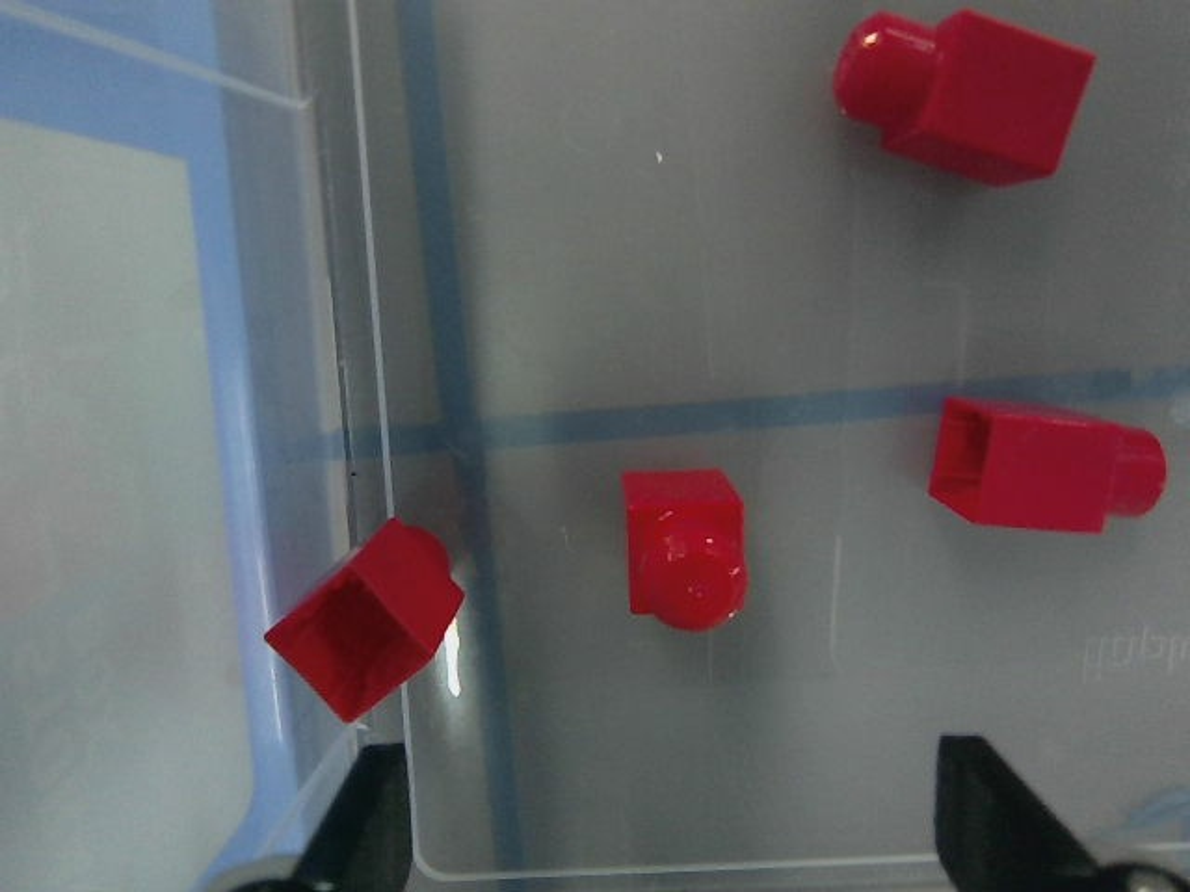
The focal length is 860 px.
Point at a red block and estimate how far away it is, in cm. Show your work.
Location: (973, 97)
Edges: (843, 52), (1069, 127)
Span in the image = √((1069 − 843)² + (127 − 52)²) = 238 px
Physical span ≈ 5.9 cm
Depth = focal length × physical span ÷ span in the image = 860 × 5.9 ÷ 238 = 21.3 cm
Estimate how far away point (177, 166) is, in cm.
21.9
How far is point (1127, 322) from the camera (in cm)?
25.8
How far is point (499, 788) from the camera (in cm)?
28.6
